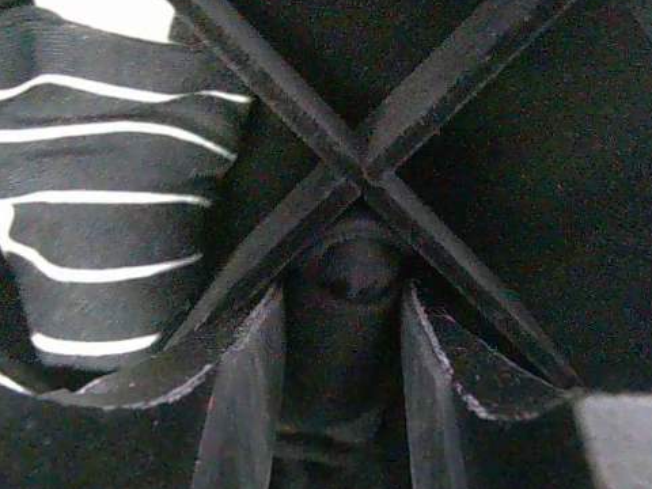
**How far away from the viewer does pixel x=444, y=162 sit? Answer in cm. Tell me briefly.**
The distance from the camera to pixel x=444, y=162 is 15.4 cm.

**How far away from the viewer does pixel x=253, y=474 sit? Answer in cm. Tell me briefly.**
The distance from the camera to pixel x=253, y=474 is 10.6 cm.

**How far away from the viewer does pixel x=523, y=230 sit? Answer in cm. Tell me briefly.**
The distance from the camera to pixel x=523, y=230 is 16.2 cm.

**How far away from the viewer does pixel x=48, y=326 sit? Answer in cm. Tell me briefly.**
The distance from the camera to pixel x=48, y=326 is 12.2 cm.

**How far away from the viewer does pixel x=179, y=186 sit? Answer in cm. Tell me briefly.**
The distance from the camera to pixel x=179, y=186 is 12.6 cm.

